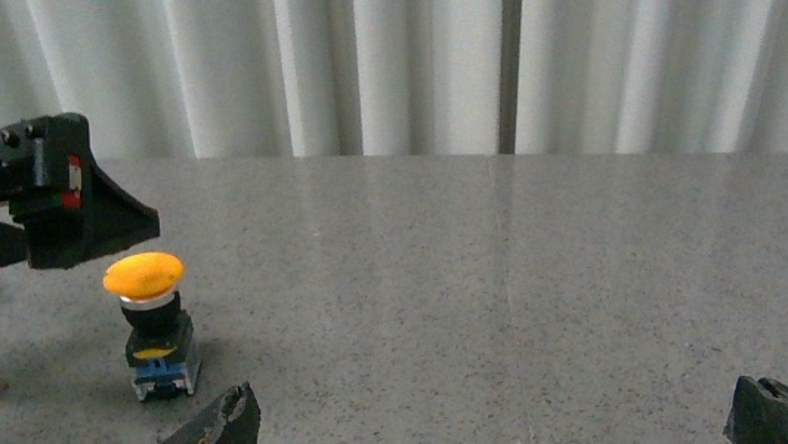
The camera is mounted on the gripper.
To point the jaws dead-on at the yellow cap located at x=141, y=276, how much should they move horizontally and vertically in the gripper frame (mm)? 157 to the left, 85 down
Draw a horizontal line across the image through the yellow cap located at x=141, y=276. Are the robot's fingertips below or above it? below
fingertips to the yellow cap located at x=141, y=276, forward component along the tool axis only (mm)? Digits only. 182
